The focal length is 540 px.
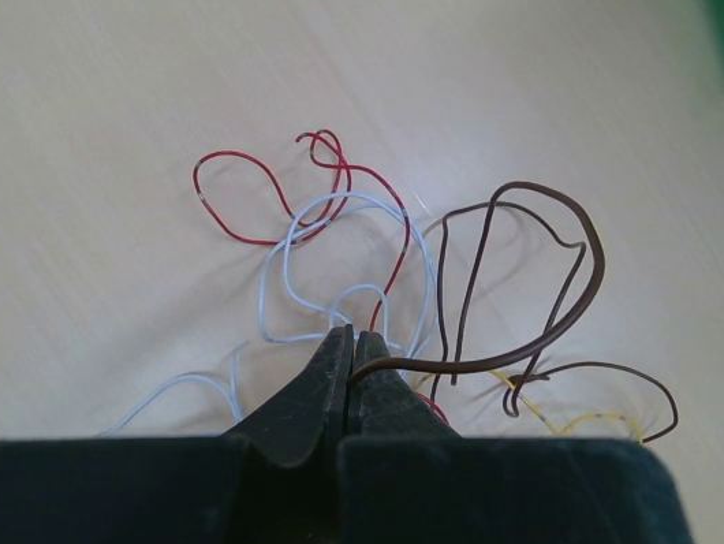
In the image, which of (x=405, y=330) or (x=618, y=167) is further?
(x=618, y=167)

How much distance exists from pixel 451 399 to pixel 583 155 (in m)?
0.13

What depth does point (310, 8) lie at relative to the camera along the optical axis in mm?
237

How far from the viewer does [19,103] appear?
0.21 metres

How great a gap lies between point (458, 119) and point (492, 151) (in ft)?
0.07

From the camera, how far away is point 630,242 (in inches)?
9.99

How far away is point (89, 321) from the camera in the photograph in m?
0.21

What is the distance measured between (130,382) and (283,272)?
73 mm

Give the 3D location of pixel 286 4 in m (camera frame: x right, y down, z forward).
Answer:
(-0.033, -0.117, 0.235)

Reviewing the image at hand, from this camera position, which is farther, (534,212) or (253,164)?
(534,212)

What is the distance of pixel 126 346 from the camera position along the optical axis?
209 millimetres

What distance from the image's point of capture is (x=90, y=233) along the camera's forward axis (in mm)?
212

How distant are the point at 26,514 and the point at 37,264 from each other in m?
0.20

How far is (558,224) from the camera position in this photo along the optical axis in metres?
0.25

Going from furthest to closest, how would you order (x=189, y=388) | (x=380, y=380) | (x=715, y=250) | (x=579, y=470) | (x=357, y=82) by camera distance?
1. (x=715, y=250)
2. (x=357, y=82)
3. (x=189, y=388)
4. (x=380, y=380)
5. (x=579, y=470)

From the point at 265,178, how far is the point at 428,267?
0.260ft

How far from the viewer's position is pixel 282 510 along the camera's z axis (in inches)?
1.90

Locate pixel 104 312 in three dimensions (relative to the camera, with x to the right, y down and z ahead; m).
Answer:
(-0.100, 0.016, 0.209)

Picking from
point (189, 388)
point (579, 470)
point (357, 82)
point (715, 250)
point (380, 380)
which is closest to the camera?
point (579, 470)

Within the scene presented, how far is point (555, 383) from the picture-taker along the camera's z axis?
240 millimetres

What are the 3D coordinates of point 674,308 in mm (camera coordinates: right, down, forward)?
(152, 18, 254)

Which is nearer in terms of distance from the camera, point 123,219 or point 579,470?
point 579,470

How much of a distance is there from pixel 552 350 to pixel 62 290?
207 millimetres
